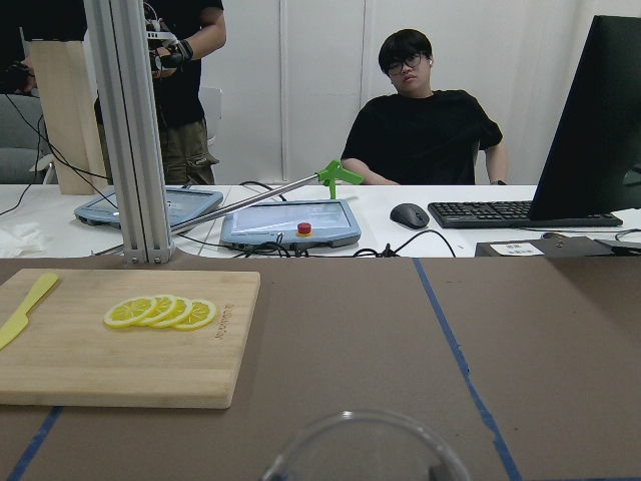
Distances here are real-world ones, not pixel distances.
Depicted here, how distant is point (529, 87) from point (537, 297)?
2121 millimetres

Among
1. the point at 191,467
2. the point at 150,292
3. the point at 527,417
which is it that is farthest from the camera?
the point at 150,292

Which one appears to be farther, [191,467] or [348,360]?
[348,360]

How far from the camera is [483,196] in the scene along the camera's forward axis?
1306 mm

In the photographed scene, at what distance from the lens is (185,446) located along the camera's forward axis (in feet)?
1.283

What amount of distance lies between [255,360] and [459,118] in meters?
1.564

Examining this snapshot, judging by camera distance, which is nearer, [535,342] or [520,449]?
[520,449]

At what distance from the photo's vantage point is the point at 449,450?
1.286 feet

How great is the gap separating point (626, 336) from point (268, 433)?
431mm

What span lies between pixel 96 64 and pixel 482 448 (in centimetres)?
59.8

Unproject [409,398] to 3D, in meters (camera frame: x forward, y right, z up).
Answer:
(0.447, 0.084, -0.154)

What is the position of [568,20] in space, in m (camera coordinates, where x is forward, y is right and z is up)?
(2.090, 1.118, 0.990)

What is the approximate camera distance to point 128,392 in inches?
16.70

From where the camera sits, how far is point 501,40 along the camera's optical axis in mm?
2425

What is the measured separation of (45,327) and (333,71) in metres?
2.190

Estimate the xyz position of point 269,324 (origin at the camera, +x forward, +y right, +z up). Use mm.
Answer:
(554, -62, -102)

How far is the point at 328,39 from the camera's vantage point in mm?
2373

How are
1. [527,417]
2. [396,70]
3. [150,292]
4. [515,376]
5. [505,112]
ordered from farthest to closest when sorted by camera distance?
[505,112]
[396,70]
[150,292]
[515,376]
[527,417]

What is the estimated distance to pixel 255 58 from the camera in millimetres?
2392

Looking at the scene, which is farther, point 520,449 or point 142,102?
point 142,102

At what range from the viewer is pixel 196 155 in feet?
5.532

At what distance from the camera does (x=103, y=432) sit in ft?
1.321

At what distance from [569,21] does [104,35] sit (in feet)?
7.206
